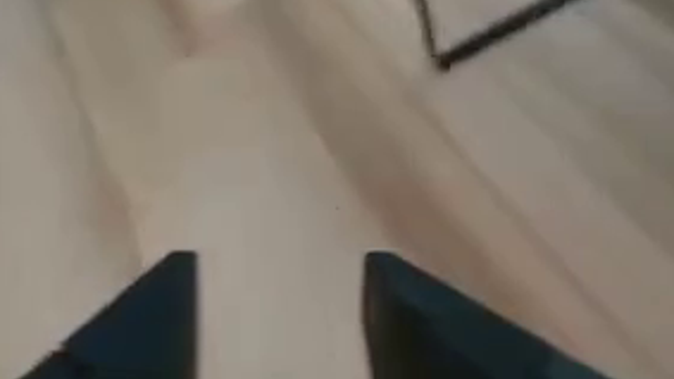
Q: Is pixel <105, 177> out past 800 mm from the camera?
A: no
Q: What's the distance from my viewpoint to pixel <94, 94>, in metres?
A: 0.469 m or so.
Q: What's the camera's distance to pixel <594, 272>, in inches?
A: Pixel <594, 272> sits about 13.0 in away.
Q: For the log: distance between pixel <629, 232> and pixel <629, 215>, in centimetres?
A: I get 0.8 cm.
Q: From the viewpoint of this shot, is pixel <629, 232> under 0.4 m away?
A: yes
